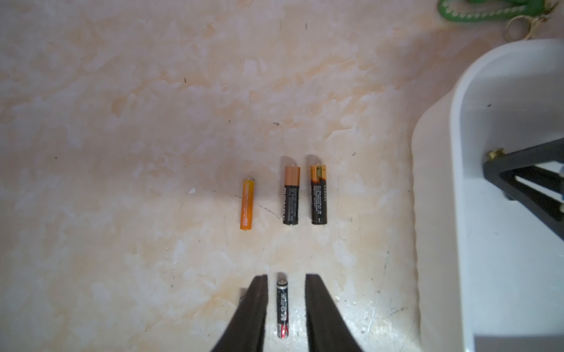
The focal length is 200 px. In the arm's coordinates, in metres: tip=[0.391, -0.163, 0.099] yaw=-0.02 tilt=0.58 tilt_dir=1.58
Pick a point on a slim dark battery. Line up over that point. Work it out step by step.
Slim dark battery: at (318, 169)
Going straight down, the gripper lands at: (286, 243)
Error right in the image ≈ 0.029 m
Error up in the image ≈ 0.062 m
Image right, in the arm's axes = (cos(yaw), sin(yaw)) = (cos(-0.02), sin(-0.02)) = (1.000, -0.020)
Image up, in the arm's axes = (-sin(yaw), cos(yaw)) = (0.020, 1.000)
Move = error right · image right + error up · image up = 0.029 · (1.000, -0.020) + 0.062 · (0.020, 1.000) = (0.030, 0.061) m
Goal = tip + move = (0.391, -0.163) + (0.030, 0.061) = (0.421, -0.102) m
Length of the move = √(0.030² + 0.061²) = 0.068 m
Lined up before the move (within 0.02 m)? 0.068 ≥ 0.02, so no
